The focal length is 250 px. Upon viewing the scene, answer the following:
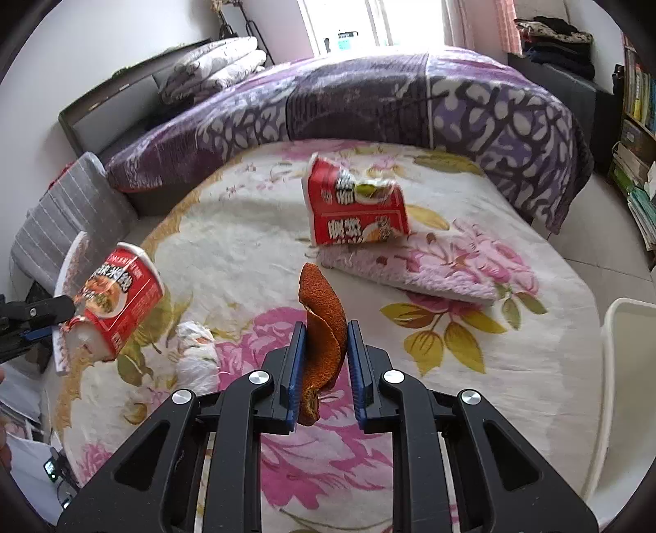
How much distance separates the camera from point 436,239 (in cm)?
21.0

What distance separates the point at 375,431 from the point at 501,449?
4.0 centimetres

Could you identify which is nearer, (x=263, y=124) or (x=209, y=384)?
(x=209, y=384)

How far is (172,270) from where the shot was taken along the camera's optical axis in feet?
0.906

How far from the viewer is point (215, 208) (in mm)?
330

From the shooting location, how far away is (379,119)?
0.354 meters

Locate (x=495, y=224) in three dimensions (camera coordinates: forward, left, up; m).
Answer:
(0.215, -0.170, 0.044)

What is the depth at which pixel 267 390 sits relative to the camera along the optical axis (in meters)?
0.073

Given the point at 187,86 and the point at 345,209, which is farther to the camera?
the point at 187,86

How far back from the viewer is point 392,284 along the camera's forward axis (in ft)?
0.626

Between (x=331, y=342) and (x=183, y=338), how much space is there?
14.5 cm

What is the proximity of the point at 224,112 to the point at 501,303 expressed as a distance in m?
0.639

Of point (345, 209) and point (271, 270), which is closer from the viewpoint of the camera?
point (345, 209)

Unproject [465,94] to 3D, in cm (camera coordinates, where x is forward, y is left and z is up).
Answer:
(27.9, -21.2, 26.9)

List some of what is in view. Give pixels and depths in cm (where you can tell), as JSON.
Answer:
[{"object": "red noodle cup", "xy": [115, 297]}, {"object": "orange peel", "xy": [322, 323], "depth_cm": 11.2}, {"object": "blanket", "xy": [451, 369], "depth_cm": 14.4}]

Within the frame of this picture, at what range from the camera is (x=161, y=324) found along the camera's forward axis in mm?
227

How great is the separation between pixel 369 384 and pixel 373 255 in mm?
144

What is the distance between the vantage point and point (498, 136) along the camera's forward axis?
0.281 meters
